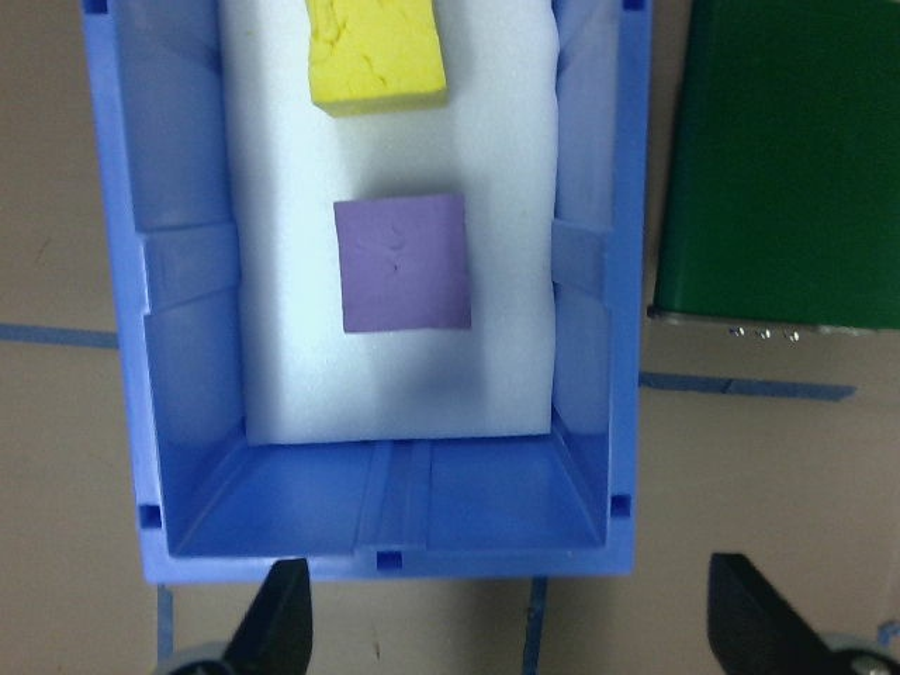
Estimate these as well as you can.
* **the purple block seen at [404, 262] real width:** 0.06 m
* **real distance the yellow block seen at [373, 58] to the purple block seen at [404, 262]:** 0.09 m
* **depth of the purple block seen at [404, 262]:** 0.30 m
